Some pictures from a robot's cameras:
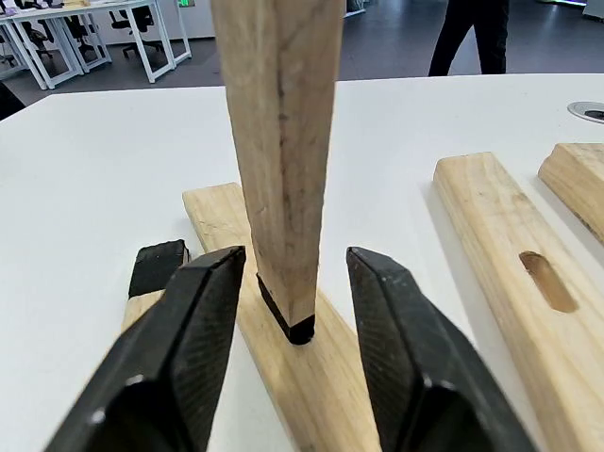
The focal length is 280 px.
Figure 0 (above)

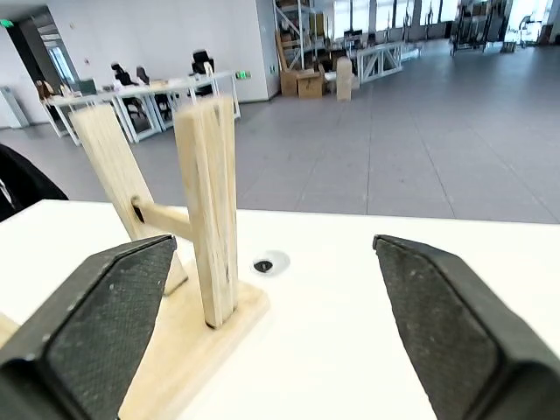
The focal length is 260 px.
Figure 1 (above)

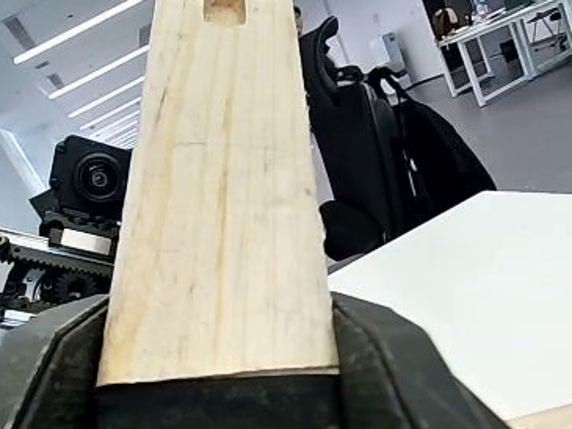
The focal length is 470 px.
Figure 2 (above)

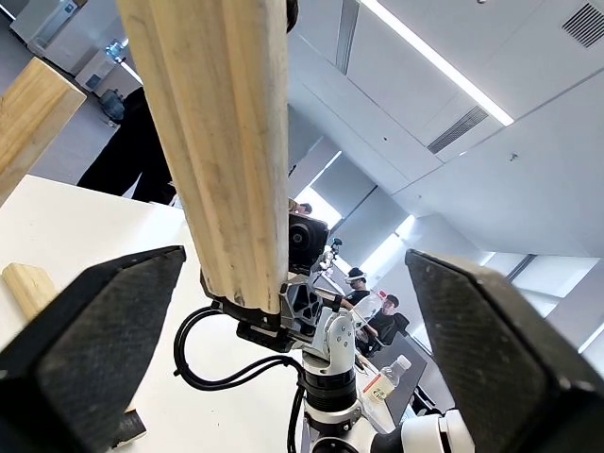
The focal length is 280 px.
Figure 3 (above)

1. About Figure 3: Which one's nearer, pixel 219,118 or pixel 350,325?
Pixel 219,118
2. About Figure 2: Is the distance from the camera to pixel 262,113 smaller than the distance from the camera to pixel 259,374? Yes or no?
No
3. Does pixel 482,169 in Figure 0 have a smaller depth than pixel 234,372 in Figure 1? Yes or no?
Yes
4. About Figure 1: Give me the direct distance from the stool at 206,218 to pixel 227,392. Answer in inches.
6.5 in
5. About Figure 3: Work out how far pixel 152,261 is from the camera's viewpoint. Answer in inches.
3.1 in
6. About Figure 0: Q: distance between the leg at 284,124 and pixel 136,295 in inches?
4.8 in
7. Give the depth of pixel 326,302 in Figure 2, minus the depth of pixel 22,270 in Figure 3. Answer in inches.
-9.8 in
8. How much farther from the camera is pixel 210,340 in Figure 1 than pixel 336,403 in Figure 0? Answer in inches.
6.8 in
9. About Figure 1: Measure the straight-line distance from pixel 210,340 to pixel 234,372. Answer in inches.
1.5 in
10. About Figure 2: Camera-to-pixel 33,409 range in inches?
2.1 in
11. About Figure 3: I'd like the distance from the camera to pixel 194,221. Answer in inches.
5.6 in
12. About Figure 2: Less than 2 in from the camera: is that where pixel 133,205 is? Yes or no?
No
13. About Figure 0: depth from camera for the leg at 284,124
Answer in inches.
2.1 in
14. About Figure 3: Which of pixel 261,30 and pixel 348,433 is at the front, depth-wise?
Pixel 261,30
